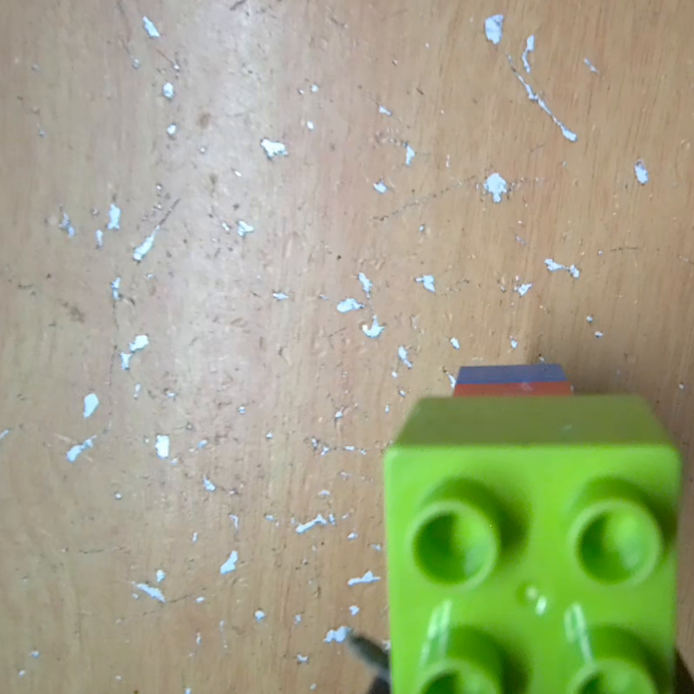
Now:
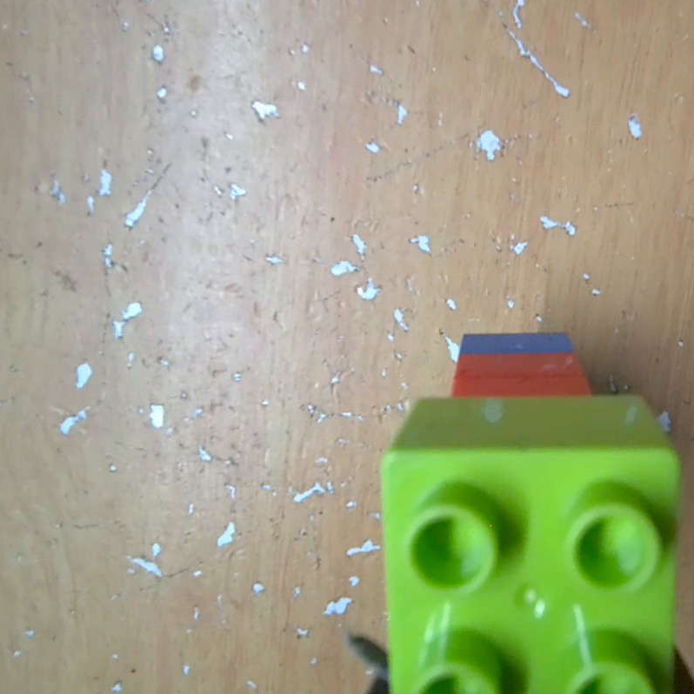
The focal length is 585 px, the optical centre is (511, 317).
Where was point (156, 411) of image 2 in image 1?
[161, 441]
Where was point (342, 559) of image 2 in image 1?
[342, 588]
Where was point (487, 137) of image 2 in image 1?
[494, 180]
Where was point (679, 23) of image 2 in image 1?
[688, 71]
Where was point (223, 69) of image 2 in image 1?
[233, 107]
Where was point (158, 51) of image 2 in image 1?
[168, 88]
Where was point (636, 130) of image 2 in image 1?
[642, 175]
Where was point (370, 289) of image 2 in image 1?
[374, 326]
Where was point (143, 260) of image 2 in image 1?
[150, 293]
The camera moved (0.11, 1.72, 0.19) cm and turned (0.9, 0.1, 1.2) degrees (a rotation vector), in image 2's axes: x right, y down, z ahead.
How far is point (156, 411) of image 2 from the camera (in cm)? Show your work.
In image 1: (161, 441)
Lens distortion: small, but non-square pixels can throw off triangulation
Depth by eye ≈ 21.8 cm
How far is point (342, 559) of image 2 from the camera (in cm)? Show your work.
In image 1: (342, 588)
Lens distortion: small, but non-square pixels can throw off triangulation
Depth by eye ≈ 22.7 cm
